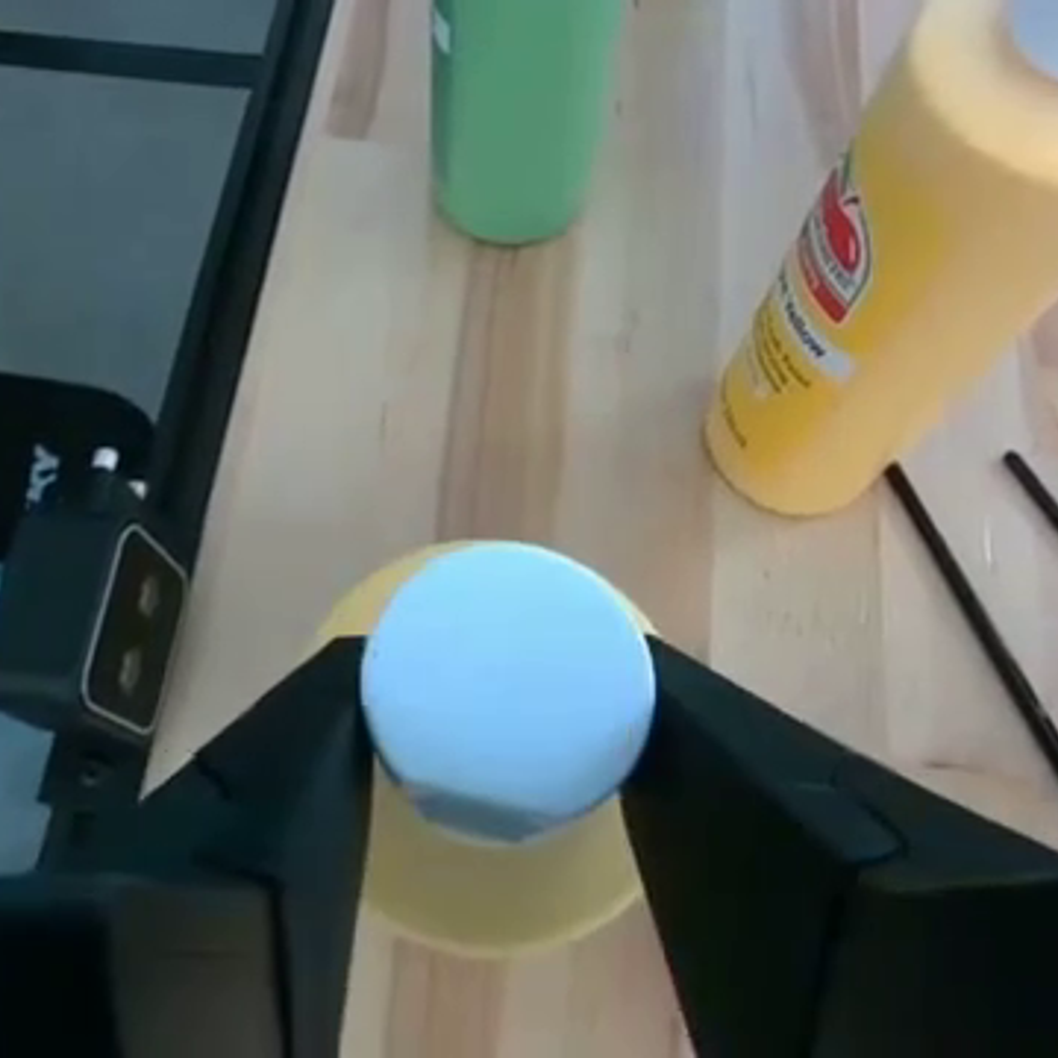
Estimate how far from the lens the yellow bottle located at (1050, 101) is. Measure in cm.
14.3 centimetres
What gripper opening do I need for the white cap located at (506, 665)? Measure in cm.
2.7 centimetres
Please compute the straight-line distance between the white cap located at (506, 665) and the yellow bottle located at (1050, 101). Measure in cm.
12.8 centimetres
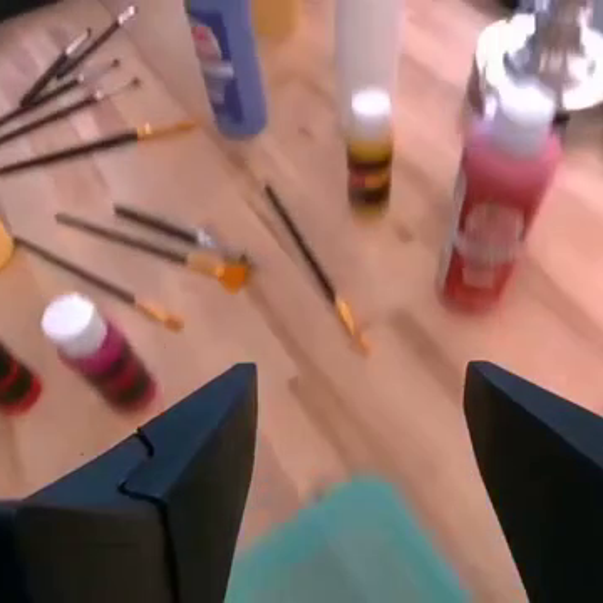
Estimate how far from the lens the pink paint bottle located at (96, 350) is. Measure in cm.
29.1 centimetres
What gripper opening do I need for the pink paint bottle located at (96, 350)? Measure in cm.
3.0 centimetres
